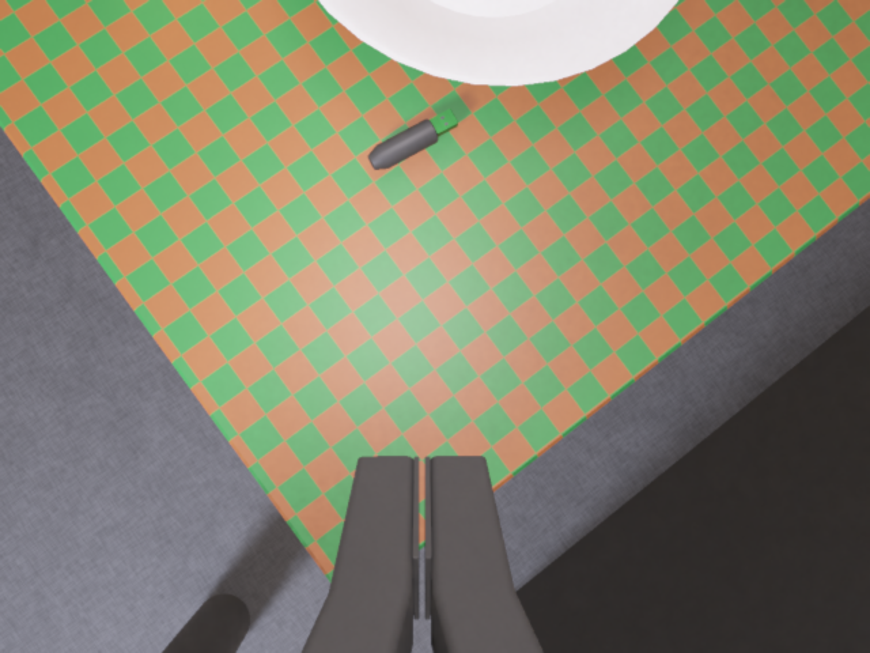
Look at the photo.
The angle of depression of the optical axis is 84 deg.
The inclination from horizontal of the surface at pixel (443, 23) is 21 deg.
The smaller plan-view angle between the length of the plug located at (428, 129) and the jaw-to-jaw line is 30 deg.
